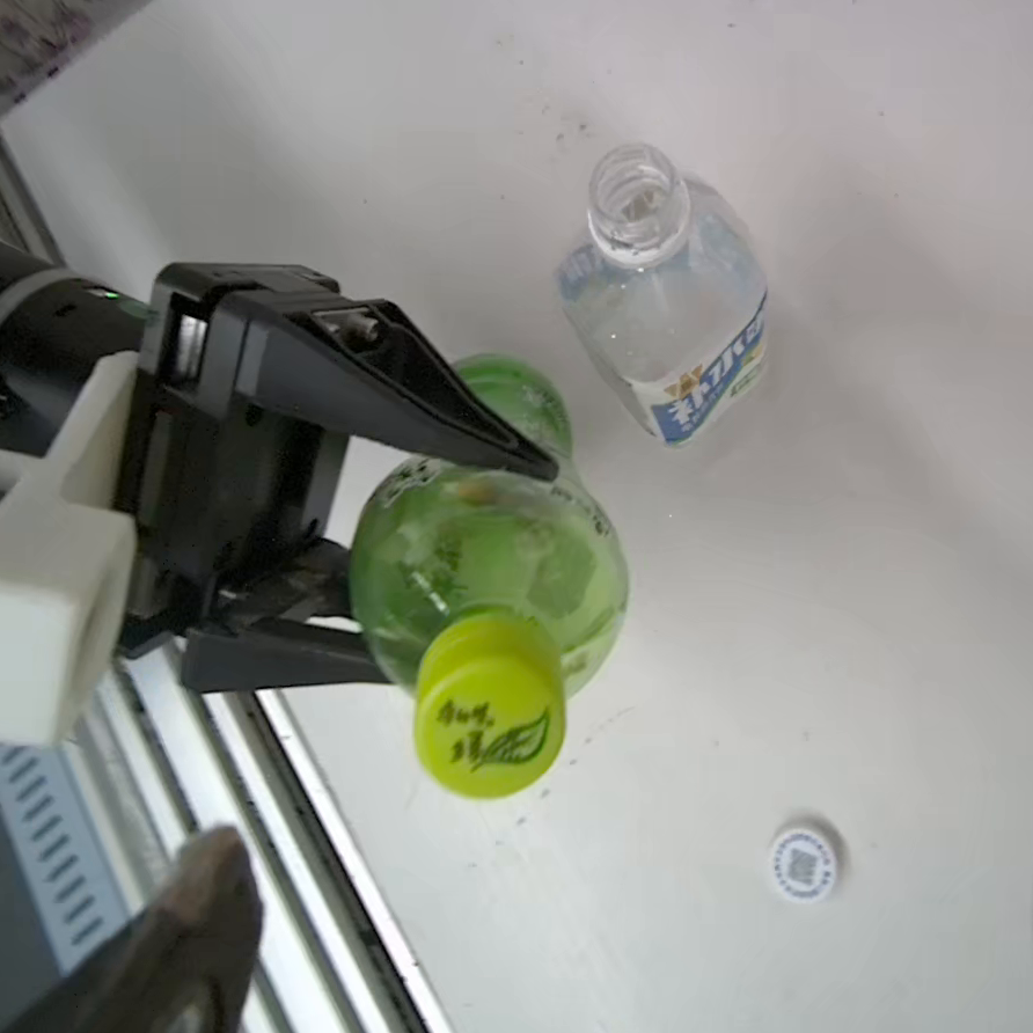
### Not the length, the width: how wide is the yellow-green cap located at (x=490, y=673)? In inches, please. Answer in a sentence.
From the image, the width of the yellow-green cap located at (x=490, y=673) is estimated at 1.1 inches.

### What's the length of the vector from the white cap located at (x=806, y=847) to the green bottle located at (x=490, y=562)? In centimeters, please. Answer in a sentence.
The white cap located at (x=806, y=847) and the green bottle located at (x=490, y=562) are 24.4 centimeters apart.

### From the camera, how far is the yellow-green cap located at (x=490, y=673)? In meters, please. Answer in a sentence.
The yellow-green cap located at (x=490, y=673) lies at roughly 0.149 meters from the camera.

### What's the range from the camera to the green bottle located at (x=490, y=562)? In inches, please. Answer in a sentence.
The green bottle located at (x=490, y=562) lies at roughly 7.1 inches from the camera.

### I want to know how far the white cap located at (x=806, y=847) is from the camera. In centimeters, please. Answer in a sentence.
The distance from the camera to the white cap located at (x=806, y=847) is 34.7 centimeters.

